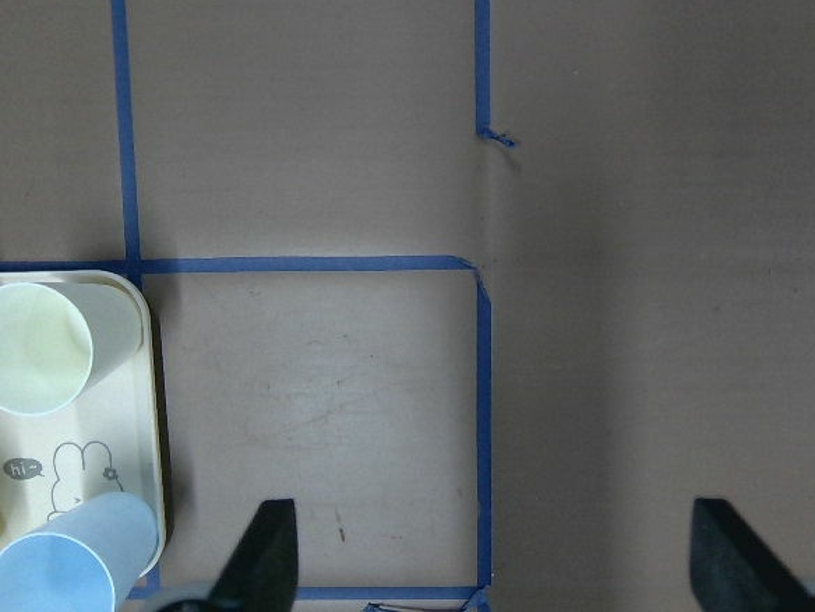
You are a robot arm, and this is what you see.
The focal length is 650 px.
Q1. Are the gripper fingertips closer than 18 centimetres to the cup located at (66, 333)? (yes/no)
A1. No

